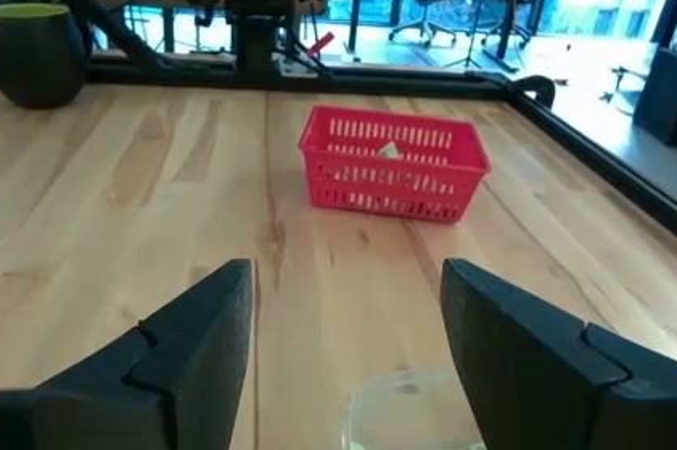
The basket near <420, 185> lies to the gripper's right.
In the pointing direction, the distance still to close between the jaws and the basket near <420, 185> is 29 centimeters.
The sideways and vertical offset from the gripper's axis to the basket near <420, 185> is 8 centimeters to the right and 8 centimeters down.
